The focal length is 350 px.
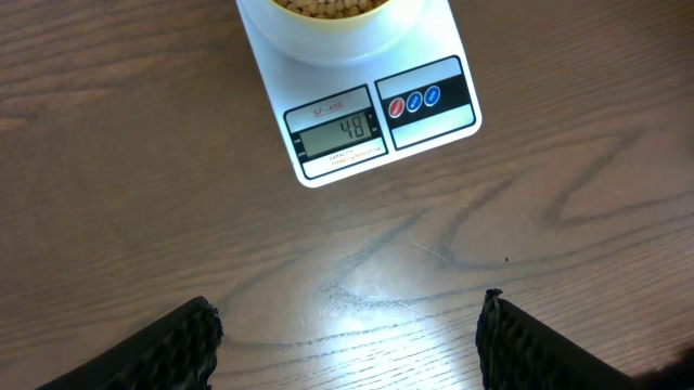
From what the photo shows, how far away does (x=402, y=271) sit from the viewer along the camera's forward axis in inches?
11.49

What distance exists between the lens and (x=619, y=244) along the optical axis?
0.960ft

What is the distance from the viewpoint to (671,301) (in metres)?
0.294

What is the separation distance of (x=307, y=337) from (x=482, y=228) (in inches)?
6.74

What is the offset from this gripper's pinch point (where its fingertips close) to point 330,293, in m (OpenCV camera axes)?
(-0.016, 0.047, 0.197)

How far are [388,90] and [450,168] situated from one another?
0.082m

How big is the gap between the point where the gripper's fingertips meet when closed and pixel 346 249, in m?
0.196

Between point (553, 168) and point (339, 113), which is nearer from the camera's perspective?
point (339, 113)

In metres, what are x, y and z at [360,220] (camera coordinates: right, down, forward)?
(0.008, 0.020, 0.290)

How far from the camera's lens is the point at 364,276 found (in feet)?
0.957

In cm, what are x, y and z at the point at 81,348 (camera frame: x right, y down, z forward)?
(-22.5, 12.8, 29.2)

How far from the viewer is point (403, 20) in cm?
25.1

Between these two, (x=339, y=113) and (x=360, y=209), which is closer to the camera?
(x=339, y=113)

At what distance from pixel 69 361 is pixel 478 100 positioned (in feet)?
1.325

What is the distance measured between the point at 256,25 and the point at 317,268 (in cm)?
19.1

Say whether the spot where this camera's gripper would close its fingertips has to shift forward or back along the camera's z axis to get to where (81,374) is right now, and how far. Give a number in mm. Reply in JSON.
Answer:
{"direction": "back", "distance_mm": 37}

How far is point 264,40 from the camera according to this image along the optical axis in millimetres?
261

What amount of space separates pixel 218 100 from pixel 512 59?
24.3 centimetres

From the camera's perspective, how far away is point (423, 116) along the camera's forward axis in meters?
0.271

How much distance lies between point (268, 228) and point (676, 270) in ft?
1.127

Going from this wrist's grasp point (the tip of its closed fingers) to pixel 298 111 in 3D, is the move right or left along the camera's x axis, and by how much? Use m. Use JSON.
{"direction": "left", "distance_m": 0.038}

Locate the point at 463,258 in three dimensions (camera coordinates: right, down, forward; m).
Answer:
(0.093, 0.052, 0.292)

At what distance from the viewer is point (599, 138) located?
29.0 cm

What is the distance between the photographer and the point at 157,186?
0.945ft
